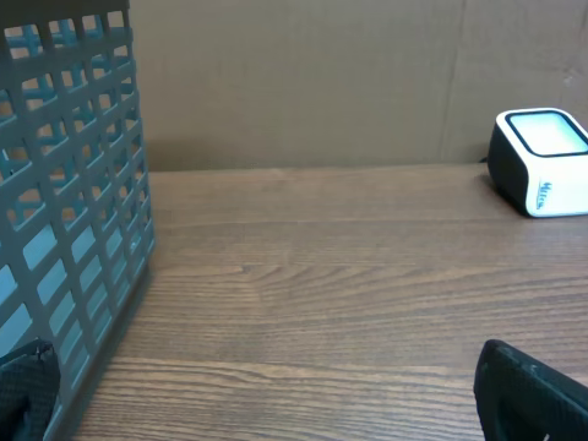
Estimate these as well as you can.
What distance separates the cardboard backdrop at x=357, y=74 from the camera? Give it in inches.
Roughly 22.3 inches.

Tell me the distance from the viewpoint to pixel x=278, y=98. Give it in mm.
Roughly 589 millimeters.

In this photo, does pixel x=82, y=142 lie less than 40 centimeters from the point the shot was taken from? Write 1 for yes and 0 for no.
1

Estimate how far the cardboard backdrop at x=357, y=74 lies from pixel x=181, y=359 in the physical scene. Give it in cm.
That's roughly 44.5 centimeters.

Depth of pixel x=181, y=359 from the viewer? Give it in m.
Around 0.303 meters.

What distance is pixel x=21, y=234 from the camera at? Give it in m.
I'd estimate 0.172 meters.

